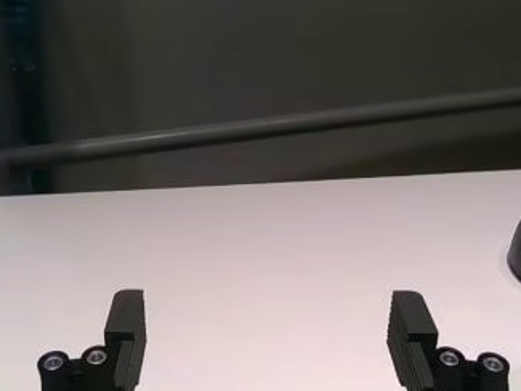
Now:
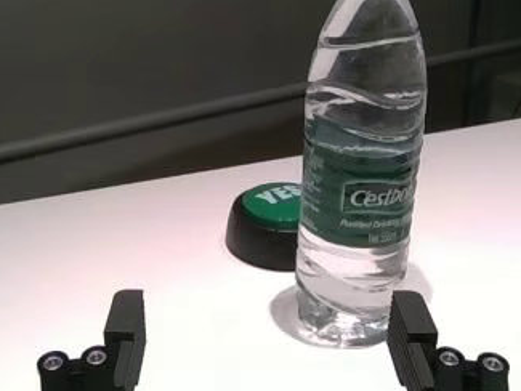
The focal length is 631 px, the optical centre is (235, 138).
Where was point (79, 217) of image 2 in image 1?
[310, 208]
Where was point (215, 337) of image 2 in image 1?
out of view
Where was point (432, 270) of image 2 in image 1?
out of view
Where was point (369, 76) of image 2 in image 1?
out of view
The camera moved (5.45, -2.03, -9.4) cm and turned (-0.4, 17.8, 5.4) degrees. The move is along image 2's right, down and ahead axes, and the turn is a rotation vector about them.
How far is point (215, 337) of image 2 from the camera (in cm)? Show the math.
Match in image 1: out of view, so can't triangulate
Estimated depth ≈ 40.3 cm
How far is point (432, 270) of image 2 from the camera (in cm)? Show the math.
Match in image 1: out of view, so can't triangulate
Estimated depth ≈ 46.4 cm
